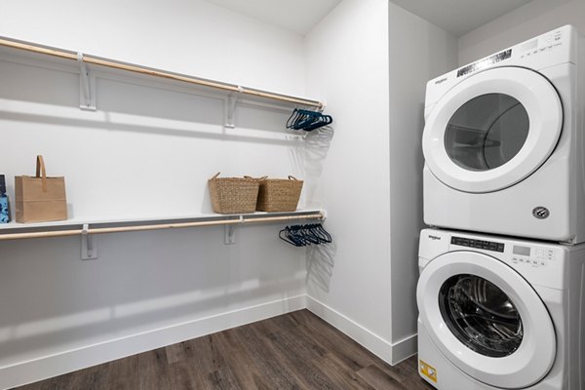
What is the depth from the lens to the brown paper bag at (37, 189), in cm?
125.2
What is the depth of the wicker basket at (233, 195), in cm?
166.0
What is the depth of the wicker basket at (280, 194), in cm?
180.6
